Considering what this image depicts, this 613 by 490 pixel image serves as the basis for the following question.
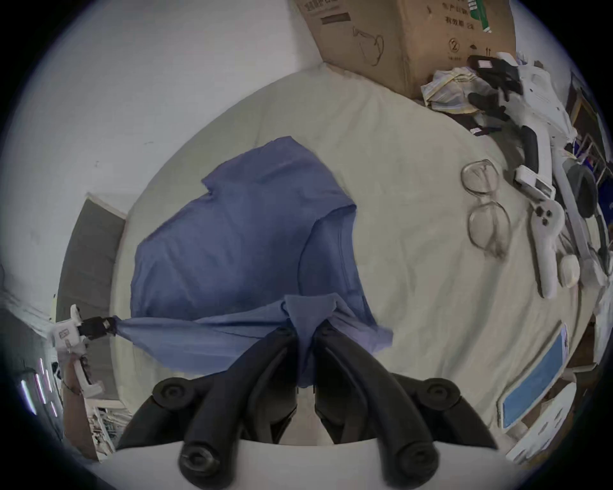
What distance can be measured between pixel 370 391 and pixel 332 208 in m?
0.20

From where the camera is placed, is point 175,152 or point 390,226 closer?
point 390,226

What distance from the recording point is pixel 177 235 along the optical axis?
34.1cm

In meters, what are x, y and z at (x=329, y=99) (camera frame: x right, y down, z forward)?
(0.056, -0.360, 0.349)

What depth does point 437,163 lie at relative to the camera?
20.0 cm

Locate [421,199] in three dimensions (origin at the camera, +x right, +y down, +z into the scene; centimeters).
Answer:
(14.4, -5.8, 19.4)

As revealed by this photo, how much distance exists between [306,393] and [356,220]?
213mm

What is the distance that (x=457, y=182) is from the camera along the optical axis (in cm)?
18.1

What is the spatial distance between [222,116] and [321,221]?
75.0 centimetres

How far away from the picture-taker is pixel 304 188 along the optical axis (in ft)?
0.84

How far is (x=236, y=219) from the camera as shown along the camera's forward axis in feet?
0.95

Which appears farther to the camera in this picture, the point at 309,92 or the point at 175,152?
the point at 175,152

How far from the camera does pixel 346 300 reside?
0.607 ft

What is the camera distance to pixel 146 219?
526 millimetres

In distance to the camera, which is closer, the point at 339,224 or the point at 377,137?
the point at 339,224

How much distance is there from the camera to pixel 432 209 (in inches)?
7.27

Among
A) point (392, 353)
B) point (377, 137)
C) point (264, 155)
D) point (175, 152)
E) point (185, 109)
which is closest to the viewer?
point (392, 353)

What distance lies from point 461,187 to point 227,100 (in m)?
0.92

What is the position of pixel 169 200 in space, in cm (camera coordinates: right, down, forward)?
(-44.7, -14.6, 46.9)

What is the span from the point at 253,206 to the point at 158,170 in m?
0.95

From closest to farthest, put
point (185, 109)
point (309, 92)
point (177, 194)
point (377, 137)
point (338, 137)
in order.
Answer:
point (377, 137)
point (338, 137)
point (309, 92)
point (177, 194)
point (185, 109)

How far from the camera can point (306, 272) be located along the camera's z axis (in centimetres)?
21.3

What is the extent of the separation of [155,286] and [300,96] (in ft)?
1.99
